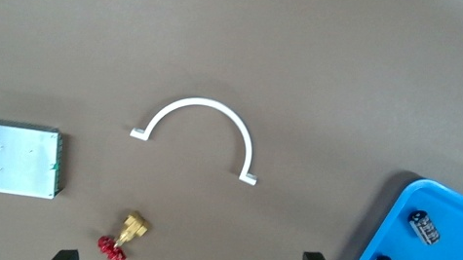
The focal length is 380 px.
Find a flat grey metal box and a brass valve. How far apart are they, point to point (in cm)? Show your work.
Flat grey metal box: at (12, 158), depth ≈ 53.8 cm
Brass valve: at (132, 228), depth ≈ 57.5 cm
Gap across the image ≈ 19.7 cm
Depth gap = 57.5 - 53.8 = 3.7 cm
Distance = √(gap across the image² + depth gap²) = √(19.7² + 3.7²) = 20.0 cm
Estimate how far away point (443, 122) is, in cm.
57.5
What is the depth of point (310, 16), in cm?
54.2
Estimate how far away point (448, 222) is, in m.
0.60
